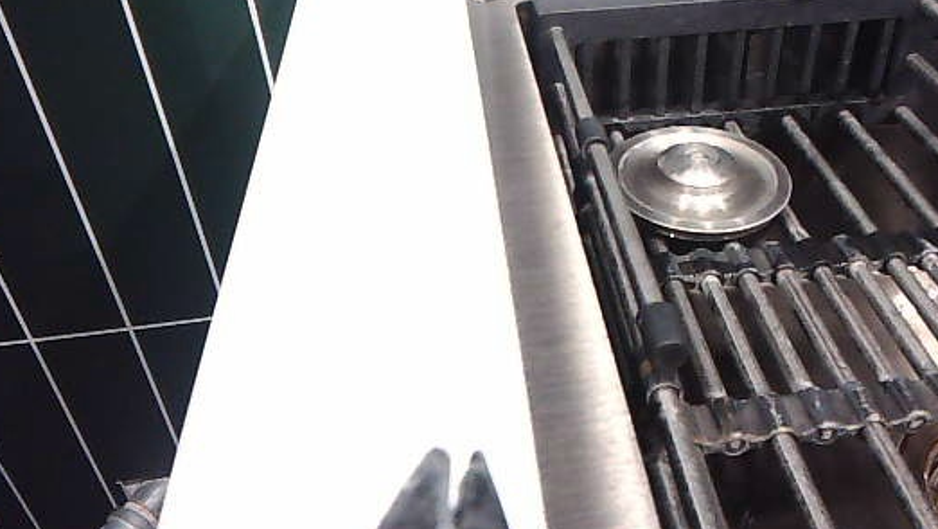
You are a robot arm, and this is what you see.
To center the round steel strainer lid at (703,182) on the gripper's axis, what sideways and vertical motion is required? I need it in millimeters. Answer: 82 millimeters to the right and 111 millimeters down
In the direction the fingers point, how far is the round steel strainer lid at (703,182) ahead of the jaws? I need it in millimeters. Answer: around 253 millimeters
